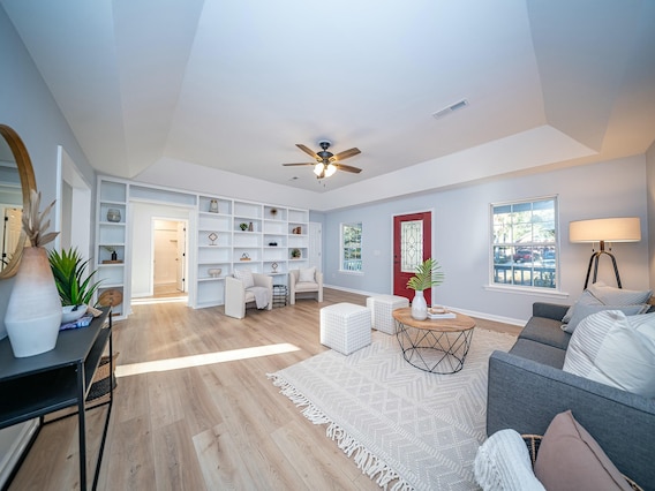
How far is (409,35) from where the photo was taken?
5.76 feet

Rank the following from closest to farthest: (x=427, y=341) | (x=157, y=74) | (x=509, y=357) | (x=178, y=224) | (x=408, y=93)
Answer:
(x=509, y=357) < (x=157, y=74) < (x=408, y=93) < (x=427, y=341) < (x=178, y=224)

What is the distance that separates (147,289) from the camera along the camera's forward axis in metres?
5.99

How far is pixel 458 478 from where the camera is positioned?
1226 millimetres

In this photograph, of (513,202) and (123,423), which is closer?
(123,423)

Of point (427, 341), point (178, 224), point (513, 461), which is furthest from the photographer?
point (178, 224)

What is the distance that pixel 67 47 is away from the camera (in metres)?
1.45

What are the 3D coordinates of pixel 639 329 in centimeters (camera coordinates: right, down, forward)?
(132, 35, 97)

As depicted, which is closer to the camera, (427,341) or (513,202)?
(427,341)

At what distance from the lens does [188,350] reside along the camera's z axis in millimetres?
2786

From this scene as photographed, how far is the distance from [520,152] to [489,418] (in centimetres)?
352

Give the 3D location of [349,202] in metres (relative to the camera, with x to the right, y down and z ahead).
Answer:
(0.57, -1.10, 5.94)

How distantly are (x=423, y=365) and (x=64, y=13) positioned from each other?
11.7ft

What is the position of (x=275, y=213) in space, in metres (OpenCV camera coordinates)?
(-1.34, -0.81, 6.01)

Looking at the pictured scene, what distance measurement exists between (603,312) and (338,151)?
3.44 m

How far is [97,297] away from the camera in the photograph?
12.8 ft

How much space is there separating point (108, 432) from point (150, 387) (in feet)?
1.65

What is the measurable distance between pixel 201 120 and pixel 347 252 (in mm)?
4699

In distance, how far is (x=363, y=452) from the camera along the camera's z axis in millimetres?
1404

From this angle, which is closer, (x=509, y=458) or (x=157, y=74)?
(x=509, y=458)

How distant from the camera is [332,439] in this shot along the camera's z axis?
151cm

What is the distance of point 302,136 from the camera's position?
131 inches

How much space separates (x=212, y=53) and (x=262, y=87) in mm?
492
